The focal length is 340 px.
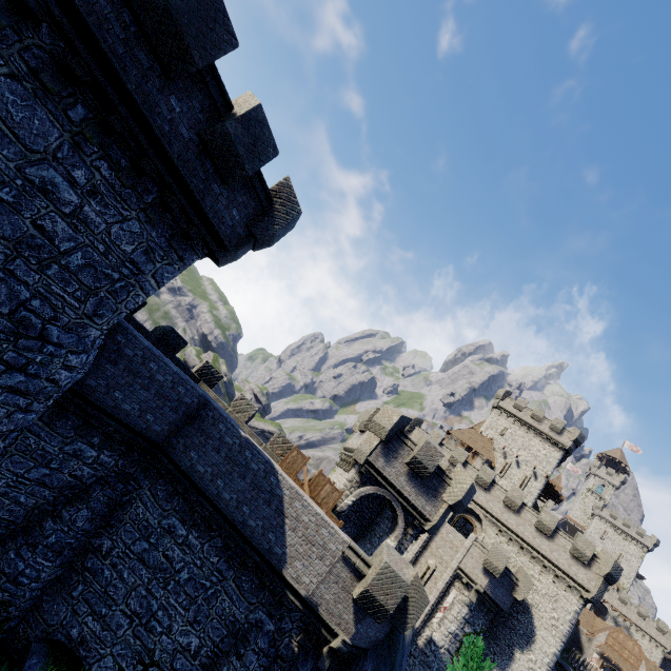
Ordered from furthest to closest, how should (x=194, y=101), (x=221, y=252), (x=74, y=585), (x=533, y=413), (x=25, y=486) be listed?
(x=533, y=413), (x=74, y=585), (x=25, y=486), (x=221, y=252), (x=194, y=101)

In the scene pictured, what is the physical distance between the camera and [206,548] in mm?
13445

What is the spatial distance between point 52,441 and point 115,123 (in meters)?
10.7

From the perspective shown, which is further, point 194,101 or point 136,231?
point 136,231

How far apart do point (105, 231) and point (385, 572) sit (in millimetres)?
14847

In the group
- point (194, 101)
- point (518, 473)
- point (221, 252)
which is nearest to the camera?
point (194, 101)

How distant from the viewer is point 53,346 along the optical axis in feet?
28.5

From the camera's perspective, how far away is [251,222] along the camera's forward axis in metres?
10.6

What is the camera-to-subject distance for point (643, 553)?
2850 inches

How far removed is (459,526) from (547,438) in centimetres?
1731

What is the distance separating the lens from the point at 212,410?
1441 cm

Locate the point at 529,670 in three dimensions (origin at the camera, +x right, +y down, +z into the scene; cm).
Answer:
(1513, 2613, 2631)

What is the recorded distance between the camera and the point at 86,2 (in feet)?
20.3

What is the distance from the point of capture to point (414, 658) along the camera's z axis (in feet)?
83.2

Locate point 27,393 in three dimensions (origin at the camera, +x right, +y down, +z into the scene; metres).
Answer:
(-7.82, 1.47, 8.59)

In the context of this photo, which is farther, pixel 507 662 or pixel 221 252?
pixel 507 662

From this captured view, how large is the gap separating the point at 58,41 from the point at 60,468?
12.8 metres

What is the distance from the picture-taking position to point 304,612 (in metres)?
13.0

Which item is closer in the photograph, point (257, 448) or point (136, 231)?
point (136, 231)

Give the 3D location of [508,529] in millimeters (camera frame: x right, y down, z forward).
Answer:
(16163, 18123, 31512)

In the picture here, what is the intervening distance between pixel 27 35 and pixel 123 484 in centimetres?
1398

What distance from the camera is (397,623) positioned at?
48.6ft

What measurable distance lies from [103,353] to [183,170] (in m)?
6.97
